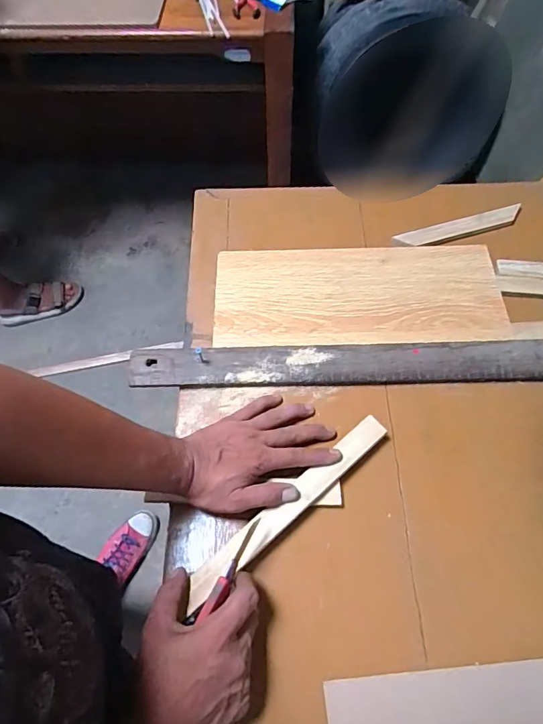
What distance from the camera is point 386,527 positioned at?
477 mm

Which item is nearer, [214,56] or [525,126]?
[214,56]

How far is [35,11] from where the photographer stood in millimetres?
1045

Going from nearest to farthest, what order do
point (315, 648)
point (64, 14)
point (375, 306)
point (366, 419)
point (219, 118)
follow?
point (315, 648) → point (366, 419) → point (375, 306) → point (64, 14) → point (219, 118)

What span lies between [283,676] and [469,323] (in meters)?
0.438

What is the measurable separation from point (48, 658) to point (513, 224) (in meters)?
0.724

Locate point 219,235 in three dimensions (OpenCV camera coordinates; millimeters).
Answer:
(-76, -185, 675)

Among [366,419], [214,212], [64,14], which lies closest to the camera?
[366,419]

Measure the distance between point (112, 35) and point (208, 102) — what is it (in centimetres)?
57.2

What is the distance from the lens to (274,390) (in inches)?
21.84

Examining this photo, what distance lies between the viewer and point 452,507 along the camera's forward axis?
48.3cm

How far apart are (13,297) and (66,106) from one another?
0.666m

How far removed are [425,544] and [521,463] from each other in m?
0.144

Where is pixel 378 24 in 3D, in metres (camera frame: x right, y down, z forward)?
(0.294, -0.928, 1.266)

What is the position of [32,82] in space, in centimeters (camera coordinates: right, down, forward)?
(-65.4, -76.6, 125.9)

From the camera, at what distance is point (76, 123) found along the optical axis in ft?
5.248

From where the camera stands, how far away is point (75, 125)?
1.601 m

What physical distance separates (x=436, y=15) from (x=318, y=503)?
1393mm

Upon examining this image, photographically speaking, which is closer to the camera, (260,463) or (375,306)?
(260,463)

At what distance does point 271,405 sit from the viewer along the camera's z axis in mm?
537

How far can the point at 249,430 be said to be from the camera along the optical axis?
0.498 m

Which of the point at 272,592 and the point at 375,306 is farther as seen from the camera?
the point at 375,306

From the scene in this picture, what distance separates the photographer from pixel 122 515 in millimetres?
1246
